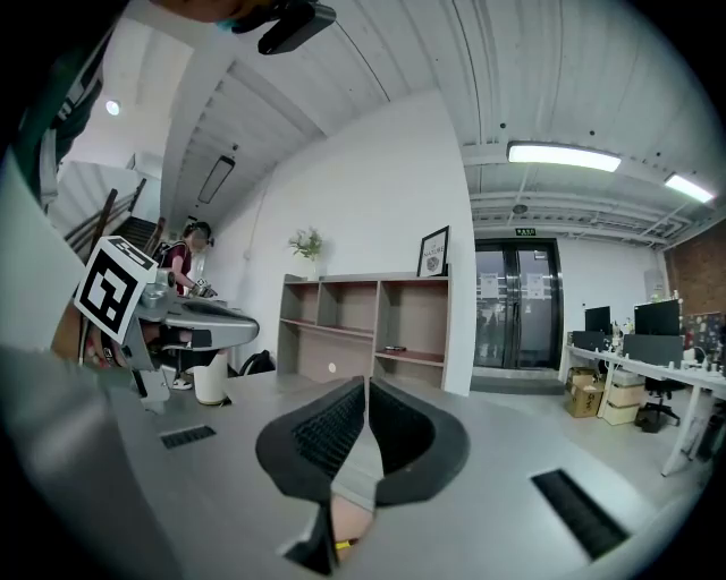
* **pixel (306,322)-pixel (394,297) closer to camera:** pixel (394,297)
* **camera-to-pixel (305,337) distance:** 1.0m
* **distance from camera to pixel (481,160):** 1.3m
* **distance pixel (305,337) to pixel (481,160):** 2.3m
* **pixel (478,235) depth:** 2.8m
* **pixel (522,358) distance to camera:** 2.3m
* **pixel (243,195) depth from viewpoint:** 2.3m
